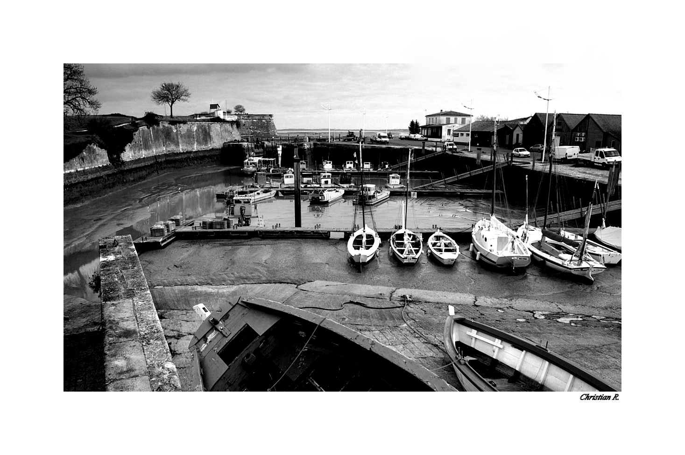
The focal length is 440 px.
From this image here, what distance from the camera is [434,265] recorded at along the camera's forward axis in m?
13.1

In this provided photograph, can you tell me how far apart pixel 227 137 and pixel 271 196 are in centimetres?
2652

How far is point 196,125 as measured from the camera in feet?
144

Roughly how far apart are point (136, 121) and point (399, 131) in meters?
42.2

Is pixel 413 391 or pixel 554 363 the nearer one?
pixel 413 391

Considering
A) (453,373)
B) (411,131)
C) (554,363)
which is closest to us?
(554,363)

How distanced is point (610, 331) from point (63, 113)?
923cm

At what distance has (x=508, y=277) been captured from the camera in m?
12.1

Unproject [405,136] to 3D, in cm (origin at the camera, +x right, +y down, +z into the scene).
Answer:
(813, -1186, 5778)

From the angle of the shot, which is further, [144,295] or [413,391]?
[144,295]

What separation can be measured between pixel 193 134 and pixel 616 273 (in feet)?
129

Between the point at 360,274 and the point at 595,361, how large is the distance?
6437mm

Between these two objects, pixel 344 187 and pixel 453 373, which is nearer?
pixel 453 373

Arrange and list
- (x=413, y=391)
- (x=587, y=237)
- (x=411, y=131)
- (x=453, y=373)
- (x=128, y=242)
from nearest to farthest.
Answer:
(x=413, y=391) < (x=453, y=373) < (x=128, y=242) < (x=587, y=237) < (x=411, y=131)

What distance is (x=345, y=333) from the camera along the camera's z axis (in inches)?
185

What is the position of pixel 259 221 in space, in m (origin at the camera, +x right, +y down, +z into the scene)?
(-3.34, -0.23, 17.86)

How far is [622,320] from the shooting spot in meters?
4.93

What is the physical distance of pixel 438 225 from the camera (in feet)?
62.0

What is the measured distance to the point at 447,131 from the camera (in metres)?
50.3

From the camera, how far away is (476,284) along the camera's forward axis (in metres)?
11.5

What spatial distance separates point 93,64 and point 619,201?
57.9 feet

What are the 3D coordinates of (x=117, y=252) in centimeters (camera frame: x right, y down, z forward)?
(-529, 60, 1045)

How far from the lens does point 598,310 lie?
31.1ft
